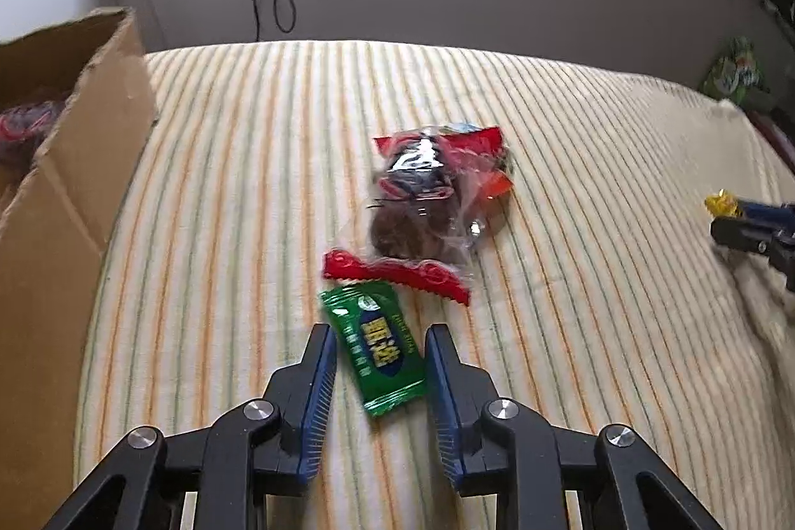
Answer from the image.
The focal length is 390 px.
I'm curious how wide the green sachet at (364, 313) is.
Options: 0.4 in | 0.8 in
0.8 in
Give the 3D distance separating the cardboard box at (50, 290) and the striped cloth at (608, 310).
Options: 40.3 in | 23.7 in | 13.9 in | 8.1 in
8.1 in
